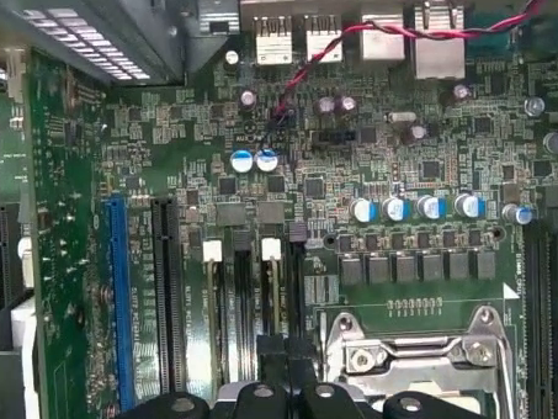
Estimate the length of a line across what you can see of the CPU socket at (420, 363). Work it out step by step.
True size ≈ 7.4 cm
Edges: (325, 363), (513, 363)
Apparent size = 513 - 325 = 188 px
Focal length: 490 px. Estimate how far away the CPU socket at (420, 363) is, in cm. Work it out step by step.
Distance = focal length × true size / apparent size = 490 × 7.4 / 188 = 19.3 cm
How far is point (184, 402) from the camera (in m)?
0.096
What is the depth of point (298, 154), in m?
0.189
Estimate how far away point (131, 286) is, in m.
0.189
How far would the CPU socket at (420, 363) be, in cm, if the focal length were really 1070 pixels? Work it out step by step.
Distance = focal length × true size / apparent size = 1070 × 7.4 / 188 = 42.1 cm
